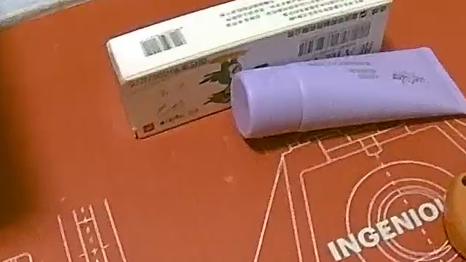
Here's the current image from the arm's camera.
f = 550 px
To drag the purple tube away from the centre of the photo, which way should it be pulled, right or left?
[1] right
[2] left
[1]
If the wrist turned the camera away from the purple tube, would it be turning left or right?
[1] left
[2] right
[1]
